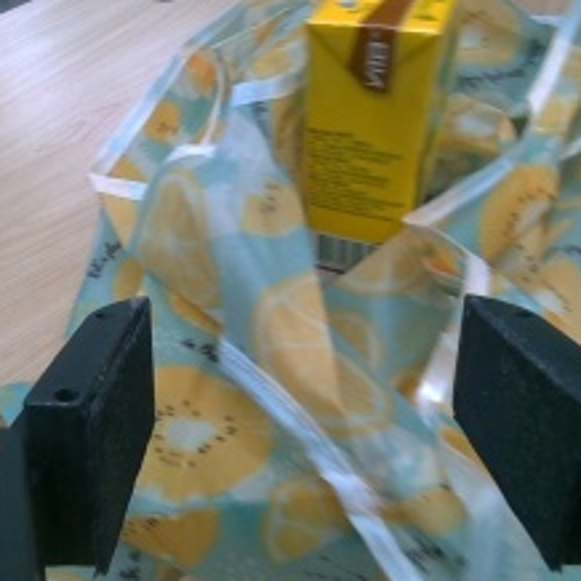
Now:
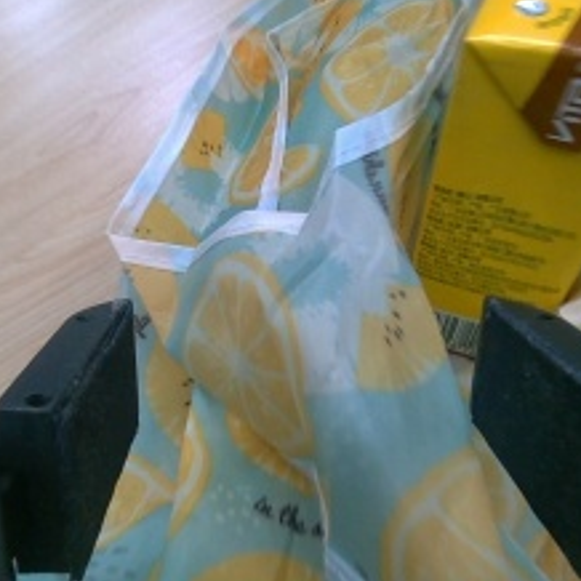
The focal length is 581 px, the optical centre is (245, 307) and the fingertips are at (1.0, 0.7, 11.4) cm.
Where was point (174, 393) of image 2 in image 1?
[132, 284]
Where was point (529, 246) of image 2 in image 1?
[376, 169]
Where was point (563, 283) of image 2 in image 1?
[406, 199]
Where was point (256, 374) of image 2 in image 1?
[181, 247]
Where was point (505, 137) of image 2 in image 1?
[341, 86]
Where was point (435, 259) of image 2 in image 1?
[320, 189]
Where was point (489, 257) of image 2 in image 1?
[353, 182]
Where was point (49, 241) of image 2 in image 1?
[44, 210]
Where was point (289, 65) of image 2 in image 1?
[229, 72]
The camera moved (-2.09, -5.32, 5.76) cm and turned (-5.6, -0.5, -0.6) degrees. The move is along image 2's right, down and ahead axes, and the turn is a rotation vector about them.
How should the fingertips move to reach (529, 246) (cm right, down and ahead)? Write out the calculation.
In image 1: (376, 169)
Lens distortion: small
With the camera's turn undone = (376, 169) rotated by (5.6, 0.5, 0.6) degrees = (387, 108)
Disparity in x = 387 - 529 = -142 px
Pixels from centre = 387 - 245 = 142 px
Depth = (focal length * move right - pixels from centre * move ahead) / disparity = (581 * (-2.09) - 142 * 5.76) / (-142) = (-1214.29 - 817.92) / (-142) = -2032.21 / (-142) = 14.3 cm
Right of the camera = (x - centre x) * depth / focal length = (529 - 245) * 14.3 / 581 = 7.0 cm
Down from the camera = (y - centre y) * depth / focal length = (246 - 307) * 14.3 / 581 = -1.5 cm
From the fingertips = (right, down, depth) - fingertips = (7.0, -1.5, 14.3) - (1.0, 0.7, 11.4) = (6.0, -2.2, 2.9) cm
Between the fingers? no
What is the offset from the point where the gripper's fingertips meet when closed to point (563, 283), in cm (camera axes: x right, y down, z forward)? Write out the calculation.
In image 1: (406, 199)
Lens distortion: small
With the camera's turn undone = (406, 199) rotated by (5.6, 0.5, 0.6) degrees = (417, 140)
Disparity in x = 417 - 563 = -146 px
Pixels from centre = 417 - 245 = 172 px
Depth = (focal length * move right - pixels from centre * move ahead) / disparity = (581 * (-2.09) - 172 * 5.76) / (-146) = (-1214.29 - 990.72) / (-146) = -2205.01 / (-146) = 15.1 cm
Right of the camera = (x - centre x) * depth / focal length = (563 - 245) * 15.1 / 581 = 8.3 cm
Down from the camera = (y - centre y) * depth / focal length = (283 - 307) * 15.1 / 581 = -0.6 cm
From the fingertips = (right, down, depth) - fingertips = (8.3, -0.6, 15.1) - (1.0, 0.7, 11.4) = (7.3, -1.3, 3.7) cm
Between the fingers? no
